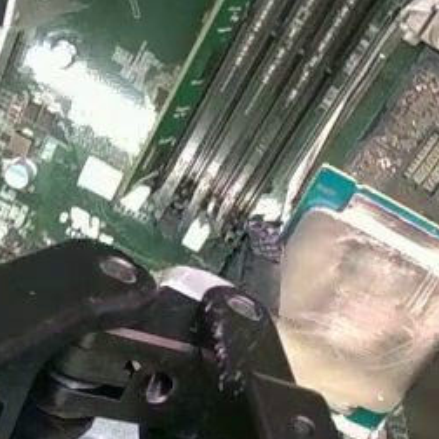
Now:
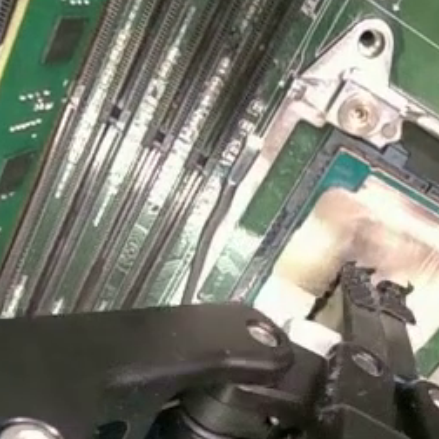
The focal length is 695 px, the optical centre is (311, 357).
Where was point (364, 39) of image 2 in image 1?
out of view
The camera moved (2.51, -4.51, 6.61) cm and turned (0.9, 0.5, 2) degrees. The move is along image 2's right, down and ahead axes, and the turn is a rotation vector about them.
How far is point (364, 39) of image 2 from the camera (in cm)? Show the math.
In image 1: out of view, so can't triangulate
Estimated depth ≈ 14.2 cm
